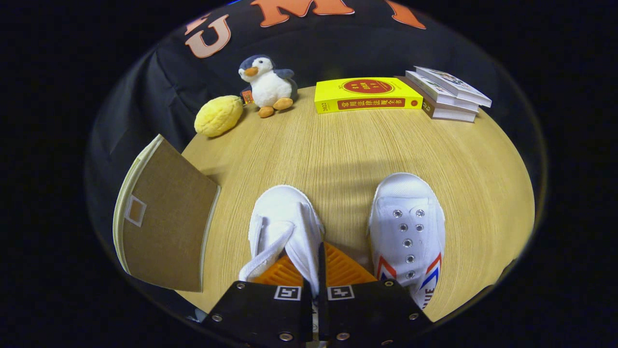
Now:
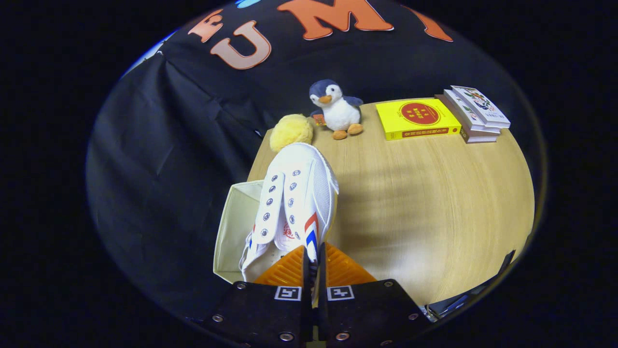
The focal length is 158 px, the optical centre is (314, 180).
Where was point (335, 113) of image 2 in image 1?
[261, 87]
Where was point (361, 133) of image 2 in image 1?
[291, 109]
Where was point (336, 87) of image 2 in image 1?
[266, 59]
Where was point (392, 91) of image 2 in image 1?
[344, 75]
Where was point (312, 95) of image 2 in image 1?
[239, 70]
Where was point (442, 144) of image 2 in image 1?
[398, 119]
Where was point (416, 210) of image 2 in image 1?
[343, 200]
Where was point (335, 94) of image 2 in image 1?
[262, 66]
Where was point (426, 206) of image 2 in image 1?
[361, 192]
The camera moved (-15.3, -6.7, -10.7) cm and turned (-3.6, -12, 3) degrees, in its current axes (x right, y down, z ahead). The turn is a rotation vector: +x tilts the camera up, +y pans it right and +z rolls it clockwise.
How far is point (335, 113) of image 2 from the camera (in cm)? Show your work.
In image 1: (261, 87)
Lens distortion: too large to triangulate
Estimated depth ≈ 45.3 cm
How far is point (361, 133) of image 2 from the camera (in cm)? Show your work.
In image 1: (291, 109)
Lens distortion: too large to triangulate
Estimated depth ≈ 49.5 cm
